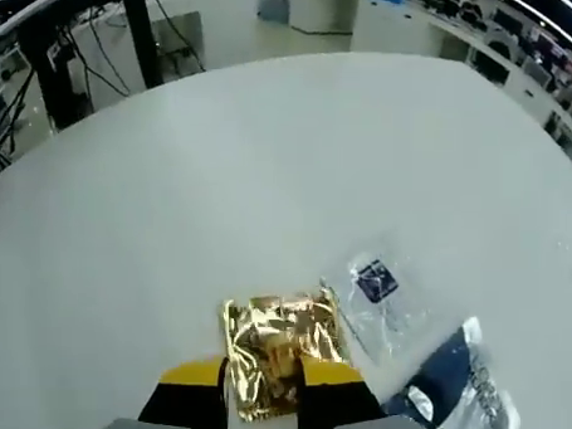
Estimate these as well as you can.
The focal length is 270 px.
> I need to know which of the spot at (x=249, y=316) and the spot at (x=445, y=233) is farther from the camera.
spot at (x=445, y=233)
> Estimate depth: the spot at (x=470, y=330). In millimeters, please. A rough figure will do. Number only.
137
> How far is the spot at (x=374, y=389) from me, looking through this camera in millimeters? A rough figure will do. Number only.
116
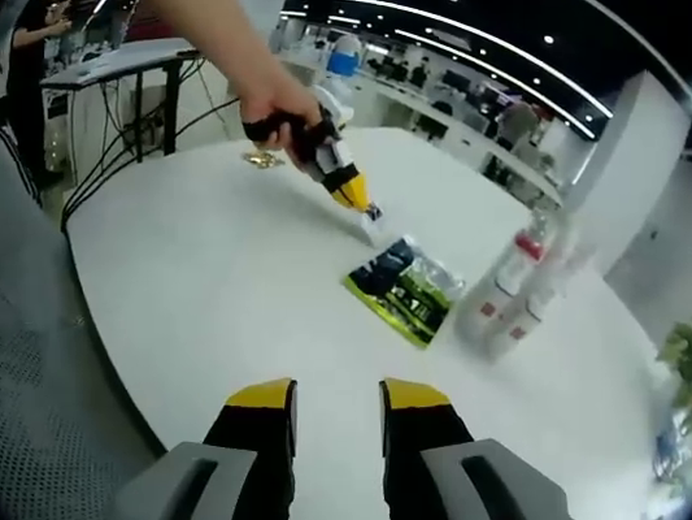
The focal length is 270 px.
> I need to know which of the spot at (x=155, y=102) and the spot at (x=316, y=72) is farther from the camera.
spot at (x=316, y=72)
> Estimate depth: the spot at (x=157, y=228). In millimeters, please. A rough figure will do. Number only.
268
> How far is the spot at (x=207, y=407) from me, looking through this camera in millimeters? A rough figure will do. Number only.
163
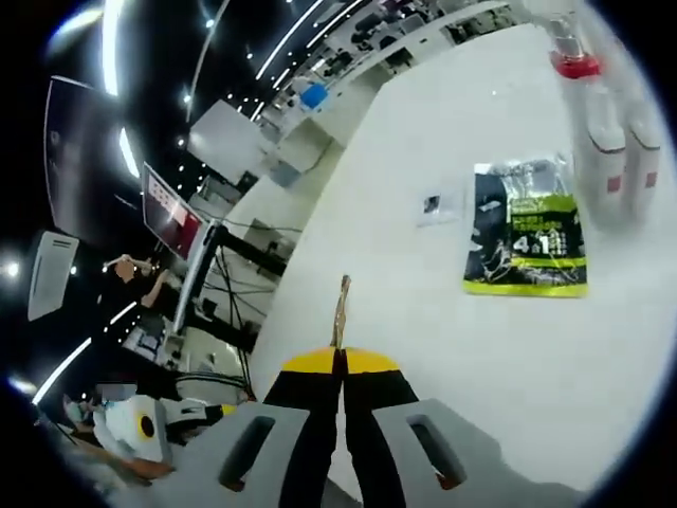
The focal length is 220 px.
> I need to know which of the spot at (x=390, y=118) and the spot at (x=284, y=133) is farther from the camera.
spot at (x=284, y=133)
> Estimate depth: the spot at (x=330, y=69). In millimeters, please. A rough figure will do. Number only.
4107
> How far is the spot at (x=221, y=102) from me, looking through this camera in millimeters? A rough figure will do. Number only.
3601
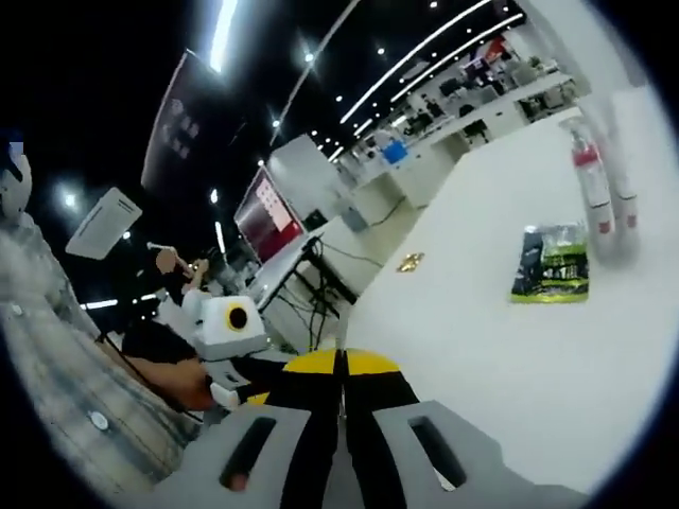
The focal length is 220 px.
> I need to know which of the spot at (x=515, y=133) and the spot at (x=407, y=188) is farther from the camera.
spot at (x=407, y=188)
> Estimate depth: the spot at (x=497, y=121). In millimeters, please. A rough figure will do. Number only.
1557
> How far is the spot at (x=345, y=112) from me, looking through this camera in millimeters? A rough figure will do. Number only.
5065
